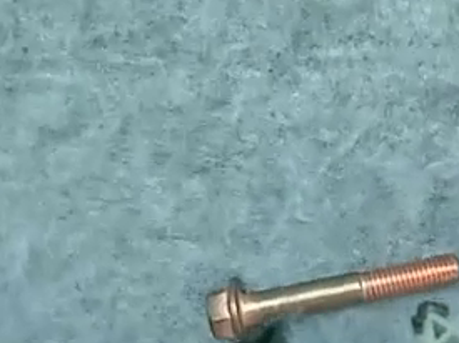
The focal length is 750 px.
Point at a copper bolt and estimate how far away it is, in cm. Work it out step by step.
Pixel: (237, 308)
Edge pixels: (207, 316), (453, 254)
Span in the image = sqrt((453 - 207)**2 + (316 - 254)**2) = 254 px
Actual span ~ 7.6 cm
Distance from the camera = focal length * actual span / span in the image = 750 * 7.6 / 254 = 22.4 cm
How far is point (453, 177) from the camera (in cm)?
21.4
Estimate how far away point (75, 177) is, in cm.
21.9
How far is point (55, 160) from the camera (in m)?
0.22
